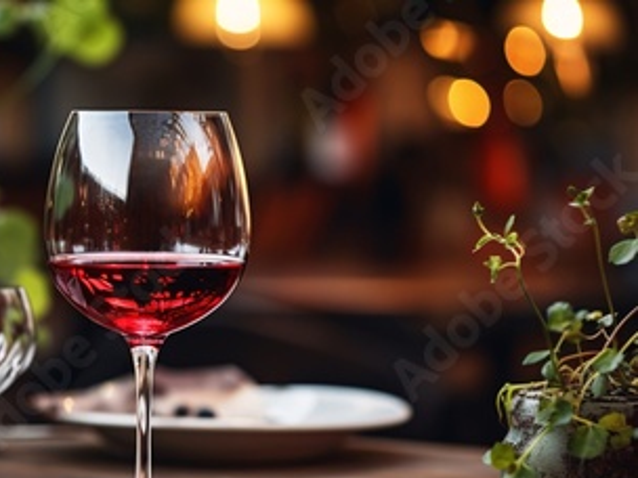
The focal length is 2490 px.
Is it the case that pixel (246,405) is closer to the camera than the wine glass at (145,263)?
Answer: no
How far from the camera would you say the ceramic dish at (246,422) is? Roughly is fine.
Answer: around 1.7 m
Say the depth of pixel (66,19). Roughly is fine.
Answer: around 2.1 m
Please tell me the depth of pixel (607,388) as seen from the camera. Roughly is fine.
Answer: around 1.4 m
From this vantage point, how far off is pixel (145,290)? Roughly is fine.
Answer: around 1.4 m
